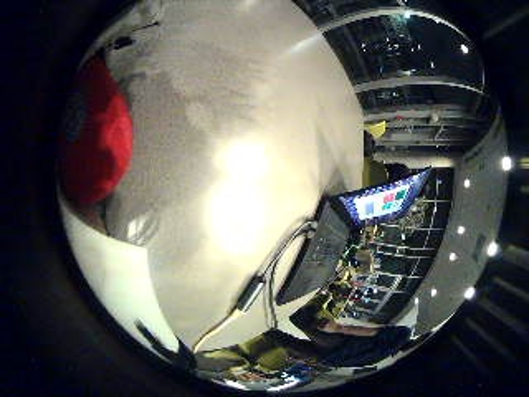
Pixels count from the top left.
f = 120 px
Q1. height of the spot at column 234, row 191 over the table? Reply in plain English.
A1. Relative to the table, the height of the spot at column 234, row 191 is 0.0 centimetres.

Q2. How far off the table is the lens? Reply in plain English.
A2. The camera is 12.2 centimetres above the table.

